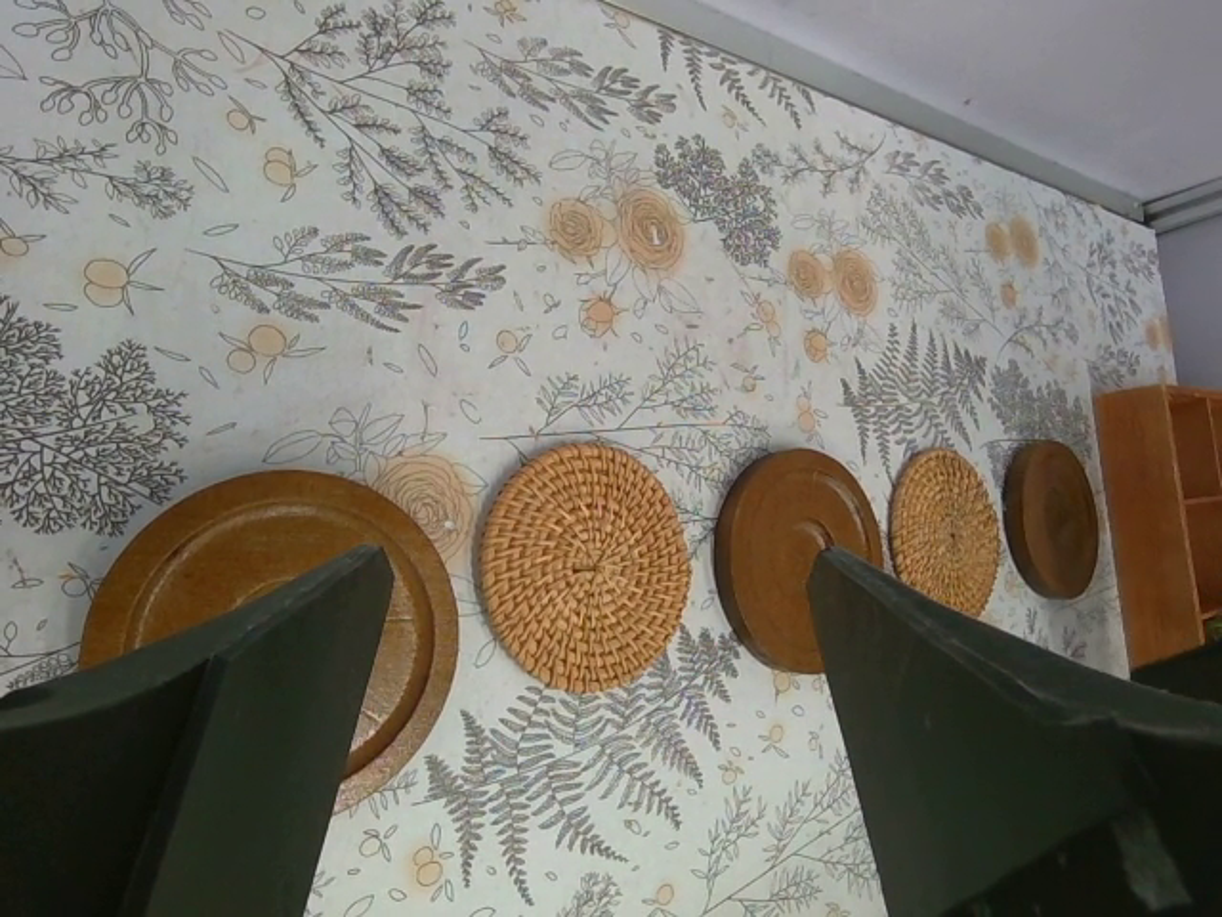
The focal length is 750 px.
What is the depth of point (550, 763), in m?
0.284
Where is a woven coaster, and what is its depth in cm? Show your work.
Position in the image: (583, 457)
Endpoints: (553, 450), (613, 687)
Size in pixels = sqrt((613 - 553)^2 + (687 - 450)^2) = 244 px
True size ≈ 9.8 cm
Depth = focal length * true size / size in pixels = 750 * 9.8 / 244 = 30.1 cm
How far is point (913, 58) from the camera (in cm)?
47.3
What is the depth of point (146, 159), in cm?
23.1
